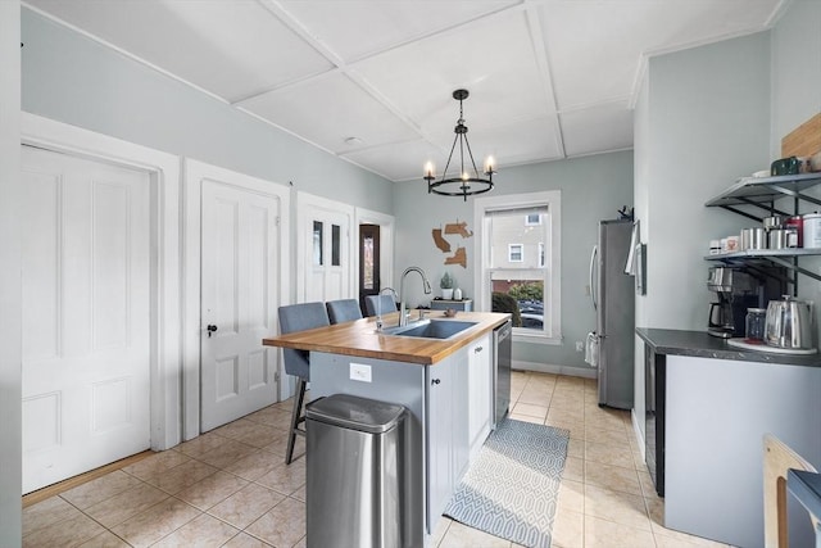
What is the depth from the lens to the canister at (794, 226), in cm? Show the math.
Edge pixels: (796, 214), (796, 247)
True span parallel to the image plane ≈ 14.7 cm
Span in pixels = 247 − 214 = 33 px
Focal length ≈ 350 px
Distance from the camera = focal length × true span ÷ span in pixels = 350 × 14.7 ÷ 33 = 155.9 cm
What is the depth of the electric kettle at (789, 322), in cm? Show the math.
Edge pixels: (788, 295), (789, 349)
True span parallel to the image plane ≈ 25.1 cm
Span in pixels = √((789 − 788)² + (349 − 295)²) = 54 px
Distance from the camera = focal length × true span ÷ span in pixels = 350 × 25.1 ÷ 54 = 162.7 cm
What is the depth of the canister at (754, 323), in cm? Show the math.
Edge pixels: (756, 307), (754, 342)
True span parallel to the image plane ≈ 18.0 cm
Span in pixels = √((756 − 754)² + (342 − 307)²) = 35 px
Distance from the camera = focal length × true span ÷ span in pixels = 350 × 18.0 ÷ 35 = 180.0 cm
